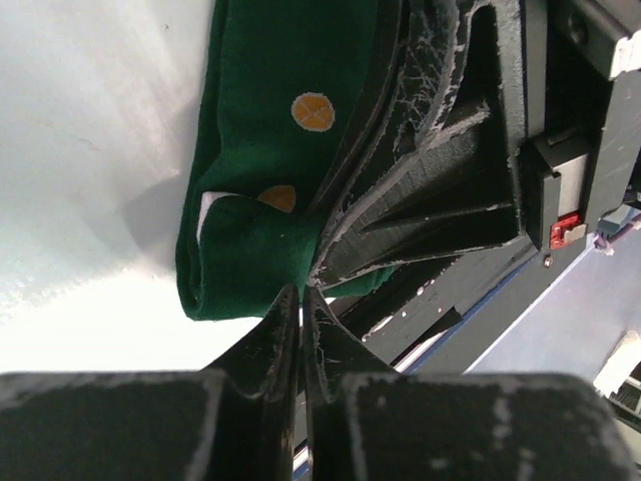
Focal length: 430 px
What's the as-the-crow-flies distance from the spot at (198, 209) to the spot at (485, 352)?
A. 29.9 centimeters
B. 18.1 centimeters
A
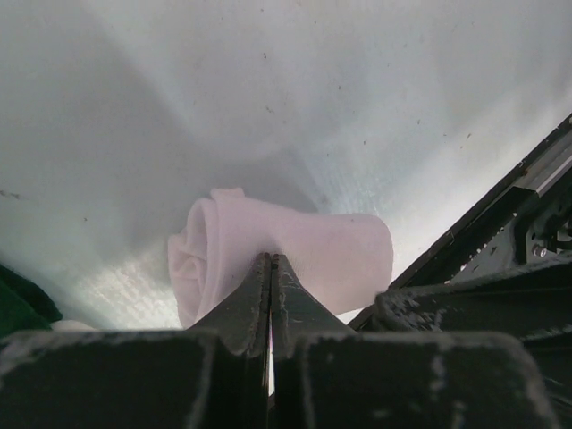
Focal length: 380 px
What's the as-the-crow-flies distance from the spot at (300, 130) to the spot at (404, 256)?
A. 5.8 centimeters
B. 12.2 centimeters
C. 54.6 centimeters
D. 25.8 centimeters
B
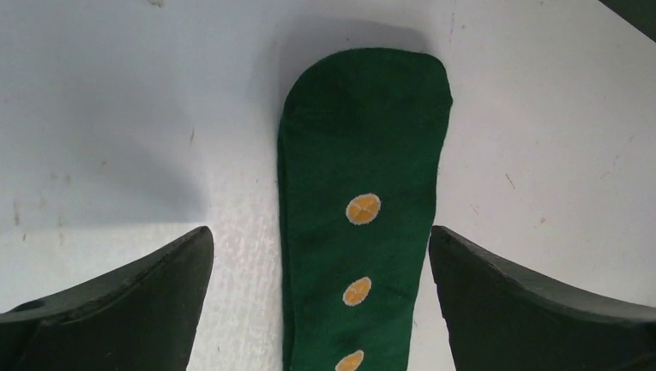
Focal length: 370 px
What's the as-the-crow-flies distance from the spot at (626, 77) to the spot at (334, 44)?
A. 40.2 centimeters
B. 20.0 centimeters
B
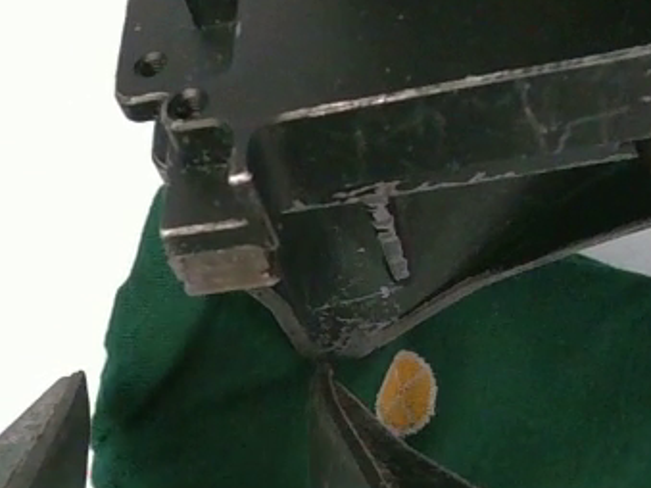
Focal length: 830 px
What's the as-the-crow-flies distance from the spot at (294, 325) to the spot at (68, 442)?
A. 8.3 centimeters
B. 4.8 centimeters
B
